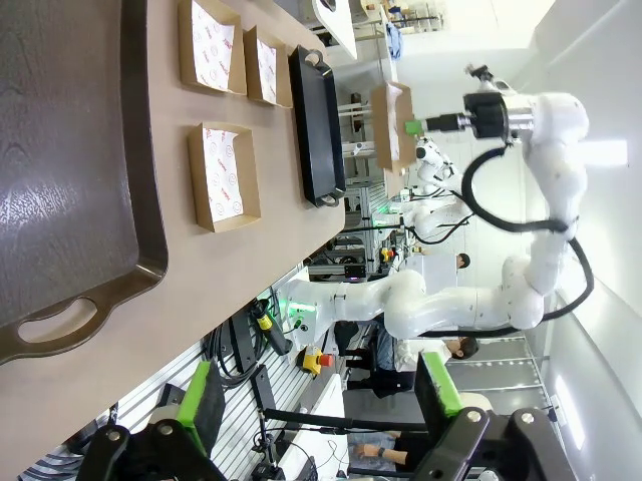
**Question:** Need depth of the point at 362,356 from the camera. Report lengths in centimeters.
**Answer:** about 343.7 cm

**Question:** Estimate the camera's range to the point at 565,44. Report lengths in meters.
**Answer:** about 2.507 m

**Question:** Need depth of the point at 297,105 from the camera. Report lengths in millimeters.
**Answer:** about 785 mm

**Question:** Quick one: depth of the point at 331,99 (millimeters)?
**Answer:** about 1000 mm

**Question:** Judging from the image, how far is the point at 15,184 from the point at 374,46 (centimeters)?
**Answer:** about 456.9 cm

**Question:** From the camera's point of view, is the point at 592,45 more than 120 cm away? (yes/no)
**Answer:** yes

